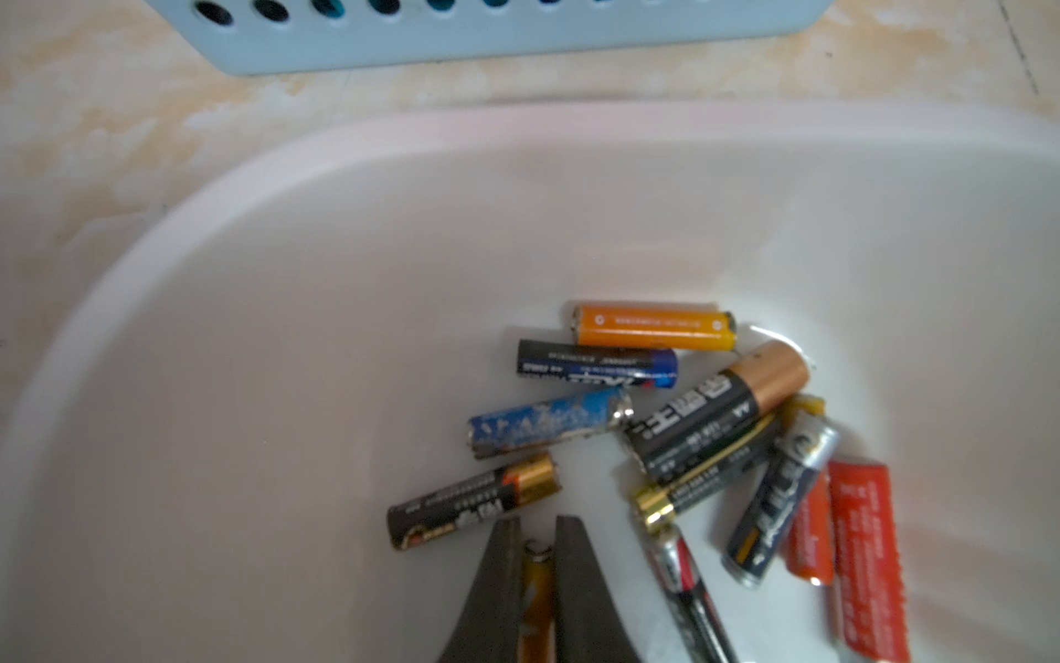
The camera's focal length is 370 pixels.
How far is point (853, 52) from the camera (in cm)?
12.6
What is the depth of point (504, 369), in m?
0.11
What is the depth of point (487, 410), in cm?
10.6
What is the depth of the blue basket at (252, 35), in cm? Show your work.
True size ~ 16.4 cm
Edges: (184, 37), (742, 37)
Size in the image = 742 - 184 = 558 px
Depth = focal length * true size / size in the image = 370 * 16.4 / 558 = 10.9 cm
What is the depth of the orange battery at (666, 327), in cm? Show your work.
True size ~ 4.4 cm
Edges: (572, 324), (735, 330)
Size in the image = sqrt((735 - 572)**2 + (330 - 324)**2) = 163 px
Depth = focal length * true size / size in the image = 370 * 4.4 / 163 = 10.0 cm
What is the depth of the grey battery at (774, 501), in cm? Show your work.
True size ~ 4.4 cm
Edges: (733, 576), (821, 419)
Size in the image = sqrt((821 - 733)**2 + (576 - 419)**2) = 180 px
Depth = focal length * true size / size in the image = 370 * 4.4 / 180 = 9.0 cm
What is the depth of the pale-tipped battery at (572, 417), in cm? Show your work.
True size ~ 4.5 cm
Edges: (467, 439), (632, 405)
Size in the image = sqrt((632 - 467)**2 + (439 - 405)**2) = 168 px
Depth = focal length * true size / size in the image = 370 * 4.5 / 168 = 9.9 cm
